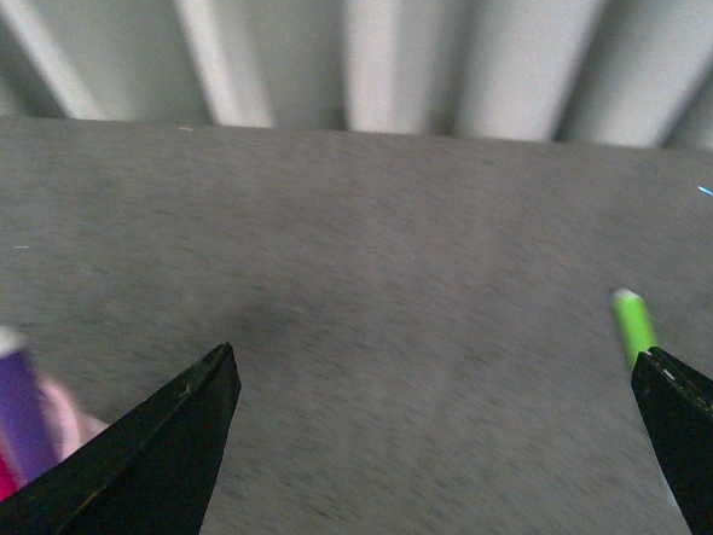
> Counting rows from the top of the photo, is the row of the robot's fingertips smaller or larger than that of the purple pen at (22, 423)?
smaller
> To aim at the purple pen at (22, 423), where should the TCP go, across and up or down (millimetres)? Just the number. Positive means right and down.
(-140, 71)
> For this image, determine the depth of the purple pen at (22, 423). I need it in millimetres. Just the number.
173
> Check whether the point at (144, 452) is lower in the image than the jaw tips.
yes
